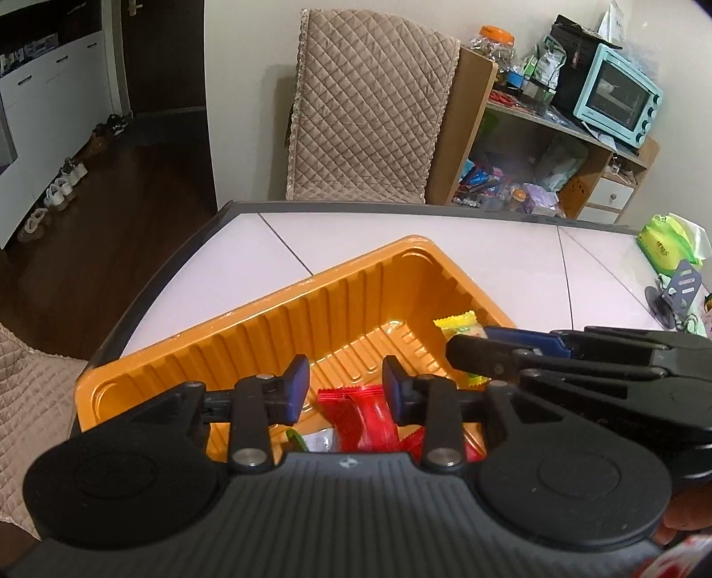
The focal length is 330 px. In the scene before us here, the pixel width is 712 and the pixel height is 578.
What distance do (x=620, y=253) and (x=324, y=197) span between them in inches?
32.37

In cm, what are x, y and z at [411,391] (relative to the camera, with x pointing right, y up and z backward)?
(2.1, -3.6, -10.2)

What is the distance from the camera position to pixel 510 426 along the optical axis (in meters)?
0.066

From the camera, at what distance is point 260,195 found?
1309mm

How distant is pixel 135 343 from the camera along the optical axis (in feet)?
0.767

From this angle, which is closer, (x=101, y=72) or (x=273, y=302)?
(x=273, y=302)

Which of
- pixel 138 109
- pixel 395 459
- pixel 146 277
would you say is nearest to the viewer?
pixel 395 459

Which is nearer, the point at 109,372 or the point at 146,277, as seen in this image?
the point at 109,372

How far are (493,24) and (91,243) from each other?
75.67 inches

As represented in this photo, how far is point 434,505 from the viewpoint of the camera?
0.046 meters

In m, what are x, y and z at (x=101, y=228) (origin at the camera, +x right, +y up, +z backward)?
(-1.230, 0.262, -1.307)

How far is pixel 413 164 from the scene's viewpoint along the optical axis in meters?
0.962

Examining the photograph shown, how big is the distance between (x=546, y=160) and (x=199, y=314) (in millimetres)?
1334

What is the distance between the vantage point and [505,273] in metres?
0.350

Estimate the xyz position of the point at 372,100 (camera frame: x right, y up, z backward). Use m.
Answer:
(0.067, 0.497, -0.815)

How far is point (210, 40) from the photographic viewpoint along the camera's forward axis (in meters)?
0.786

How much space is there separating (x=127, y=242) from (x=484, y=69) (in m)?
1.515

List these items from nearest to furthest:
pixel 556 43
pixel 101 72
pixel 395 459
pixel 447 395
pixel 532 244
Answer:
pixel 395 459, pixel 447 395, pixel 532 244, pixel 556 43, pixel 101 72

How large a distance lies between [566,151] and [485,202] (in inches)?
18.17

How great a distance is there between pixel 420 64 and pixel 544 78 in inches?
19.70

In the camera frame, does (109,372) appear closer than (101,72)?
Yes

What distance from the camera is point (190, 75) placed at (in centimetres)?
200.3

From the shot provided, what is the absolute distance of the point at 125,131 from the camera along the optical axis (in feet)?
6.540
